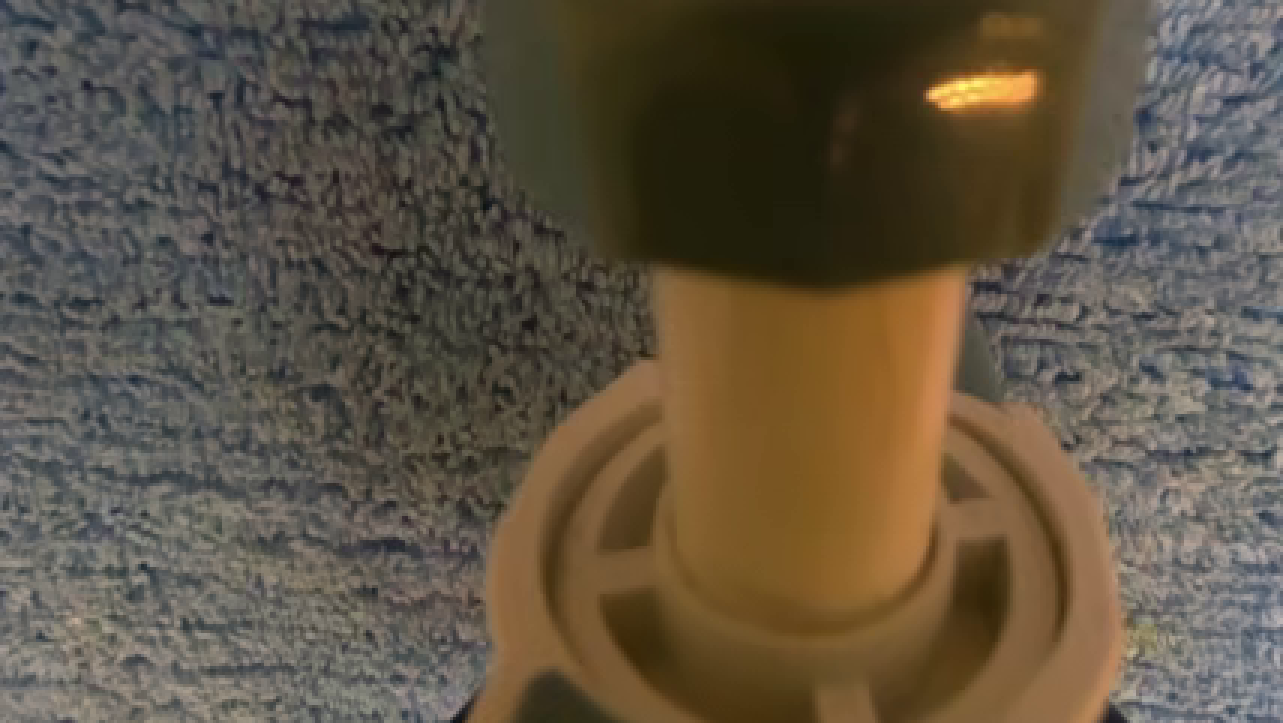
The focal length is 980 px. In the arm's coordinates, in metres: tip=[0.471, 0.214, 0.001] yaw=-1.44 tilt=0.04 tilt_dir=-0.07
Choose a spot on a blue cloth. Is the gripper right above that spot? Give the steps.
Blue cloth: at (217, 328)
Spot straight below the gripper: (762, 504)
Gap right in the image ≈ -0.058 m
Gap up in the image ≈ 0.021 m
Image right, in the arm's axes = (cos(yaw), sin(yaw)) = (cos(-1.44), sin(-1.44)) = (0.130, -0.991)
Image up, in the arm's axes = (-sin(yaw), cos(yaw)) = (0.991, 0.130)
Move = gap right * image right + gap up * image up = -0.058 * (0.130, -0.991) + 0.021 * (0.991, 0.130) = (0.013, 0.060) m
New position = tip + move = (0.471, 0.214) + (0.013, 0.060) = (0.484, 0.274) m
Length of the move = sqrt(0.013^2 + 0.060^2) = 0.061 m
Lined up (within 0.02 m)? 0.061 >= 0.02, so no
